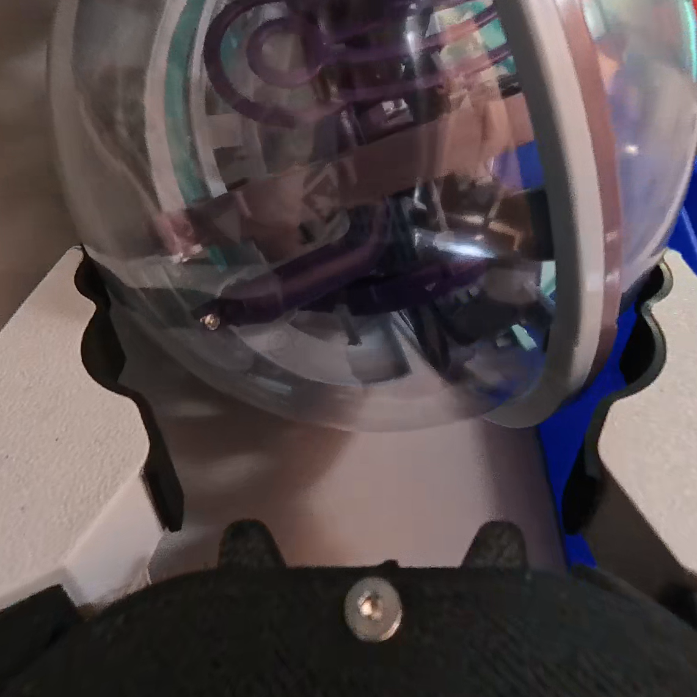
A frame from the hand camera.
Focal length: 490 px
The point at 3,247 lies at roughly 156 mm from the camera.
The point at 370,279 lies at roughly 82 mm from the camera.
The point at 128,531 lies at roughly 72 mm from the camera.
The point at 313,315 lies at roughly 89 mm from the camera.
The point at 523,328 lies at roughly 83 mm from the camera.
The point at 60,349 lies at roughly 90 mm from the camera.
